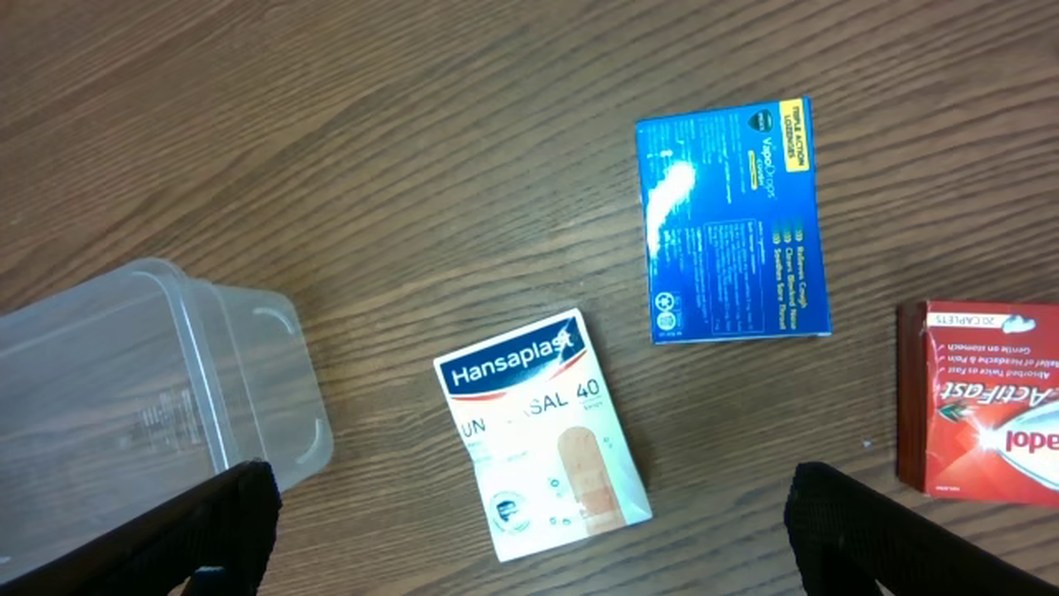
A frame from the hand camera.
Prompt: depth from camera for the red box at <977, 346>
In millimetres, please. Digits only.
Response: 231

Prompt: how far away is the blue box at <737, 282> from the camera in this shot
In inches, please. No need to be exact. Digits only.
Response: 10

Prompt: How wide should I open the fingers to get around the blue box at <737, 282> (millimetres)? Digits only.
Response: 78

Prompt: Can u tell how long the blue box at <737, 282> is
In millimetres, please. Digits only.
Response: 111

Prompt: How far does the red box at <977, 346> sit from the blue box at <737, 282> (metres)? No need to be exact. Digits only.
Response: 0.10

